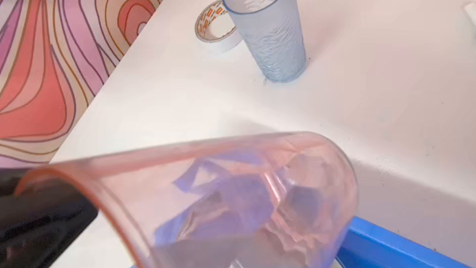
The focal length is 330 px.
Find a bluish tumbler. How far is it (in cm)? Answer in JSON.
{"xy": [270, 27], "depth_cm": 38.0}
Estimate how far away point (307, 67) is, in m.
0.473
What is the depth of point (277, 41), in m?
0.401
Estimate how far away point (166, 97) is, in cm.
55.5
